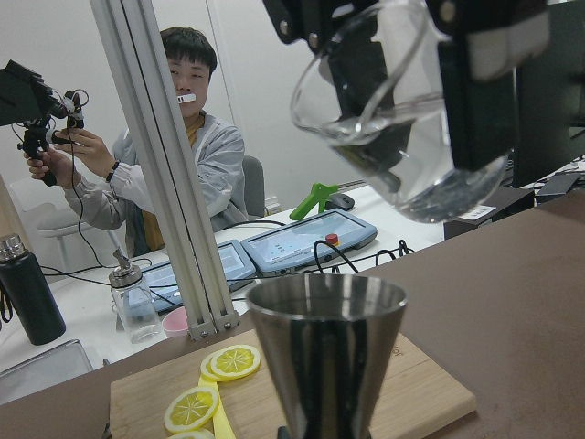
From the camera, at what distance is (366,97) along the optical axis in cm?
14.5

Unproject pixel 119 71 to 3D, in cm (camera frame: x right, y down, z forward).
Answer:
(-19.2, -16.6, 46.9)

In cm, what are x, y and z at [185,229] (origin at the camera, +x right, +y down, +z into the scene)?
(-13.6, 0.9, 53.6)

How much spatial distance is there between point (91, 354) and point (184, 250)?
40.5cm

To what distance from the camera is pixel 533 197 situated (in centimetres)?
96.8

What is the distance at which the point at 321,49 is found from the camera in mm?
164

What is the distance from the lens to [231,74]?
2.434 metres

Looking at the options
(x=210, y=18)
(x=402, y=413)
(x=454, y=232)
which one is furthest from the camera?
(x=210, y=18)

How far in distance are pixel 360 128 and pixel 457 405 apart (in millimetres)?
335

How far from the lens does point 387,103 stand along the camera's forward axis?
5.60 inches

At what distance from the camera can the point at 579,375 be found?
0.409m

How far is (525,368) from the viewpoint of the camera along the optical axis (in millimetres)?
432

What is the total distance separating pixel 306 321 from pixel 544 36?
0.294 feet

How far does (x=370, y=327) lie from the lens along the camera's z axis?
0.106 metres

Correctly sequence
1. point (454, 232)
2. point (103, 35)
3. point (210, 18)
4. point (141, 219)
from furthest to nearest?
point (210, 18), point (141, 219), point (454, 232), point (103, 35)

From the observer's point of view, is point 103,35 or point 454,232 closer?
point 103,35

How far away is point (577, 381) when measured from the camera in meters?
0.403

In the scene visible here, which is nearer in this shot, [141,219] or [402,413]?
[402,413]

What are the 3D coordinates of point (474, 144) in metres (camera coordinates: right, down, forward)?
(0.056, -0.024, 0.130)

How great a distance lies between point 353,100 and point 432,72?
29 millimetres

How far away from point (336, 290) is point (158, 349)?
0.498 m

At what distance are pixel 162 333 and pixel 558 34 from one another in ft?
2.935

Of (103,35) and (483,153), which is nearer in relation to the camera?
(483,153)
